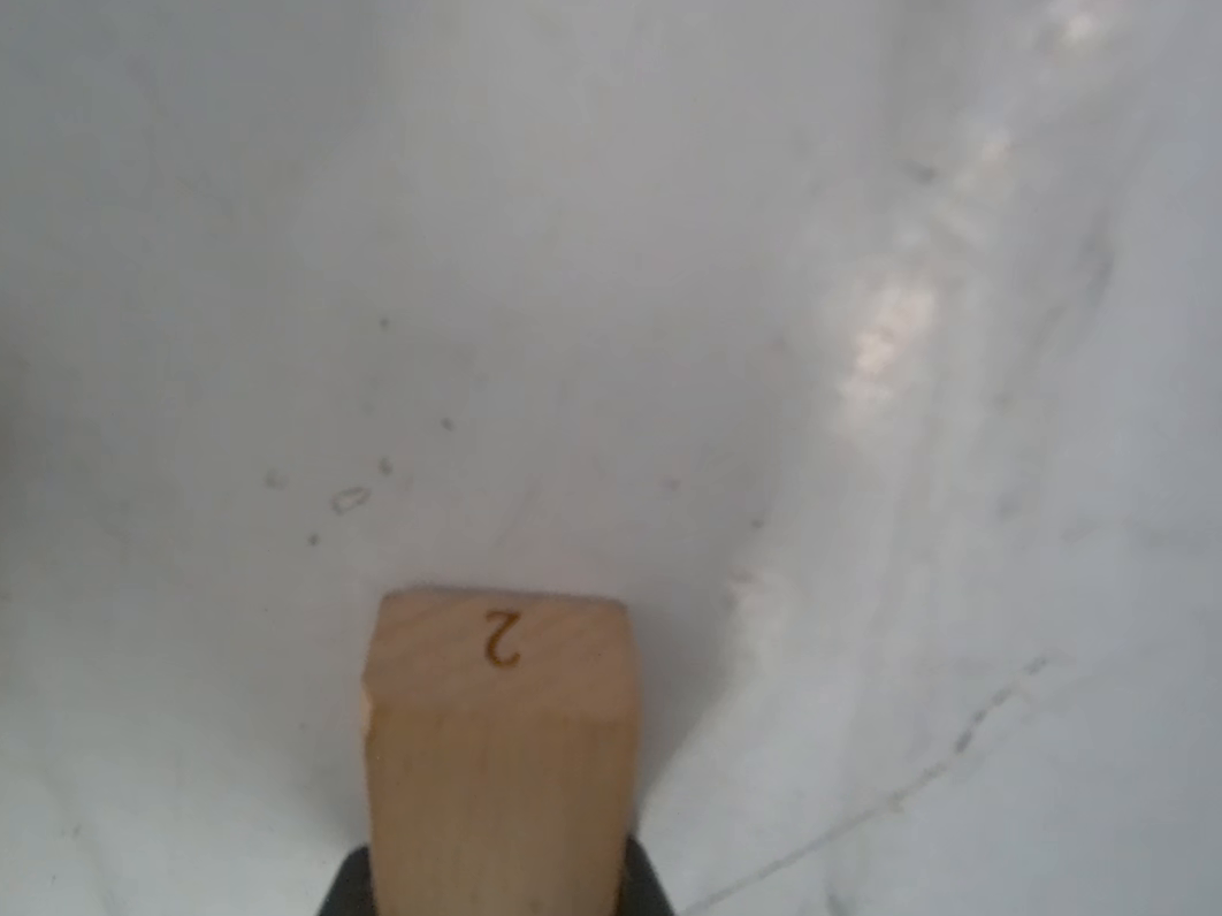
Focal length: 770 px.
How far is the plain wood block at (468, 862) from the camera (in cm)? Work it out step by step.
Physical span: about 2.3 cm
Edges: (372, 862), (621, 862)
Span in pixels = 621 - 372 = 249 px
Distance = focal length * physical span / span in pixels = 770 * 2.3 / 249 = 7.1 cm
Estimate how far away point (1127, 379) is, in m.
0.061
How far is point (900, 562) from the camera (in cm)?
7.1
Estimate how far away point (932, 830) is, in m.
0.086
